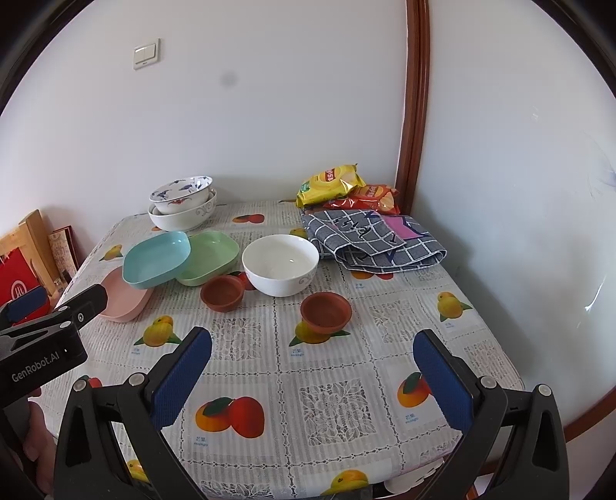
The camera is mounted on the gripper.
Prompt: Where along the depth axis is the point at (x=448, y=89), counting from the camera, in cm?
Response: Estimated at 44.4 cm.

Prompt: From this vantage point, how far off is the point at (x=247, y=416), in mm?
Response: I'd estimate 224 mm.

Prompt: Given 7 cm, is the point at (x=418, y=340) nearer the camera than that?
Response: no

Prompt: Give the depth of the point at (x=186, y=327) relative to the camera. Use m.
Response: Its depth is about 0.320 m.

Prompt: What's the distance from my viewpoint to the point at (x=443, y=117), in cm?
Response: 50.5 cm or so.

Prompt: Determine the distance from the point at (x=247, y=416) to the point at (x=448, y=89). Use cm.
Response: About 82.4 cm.

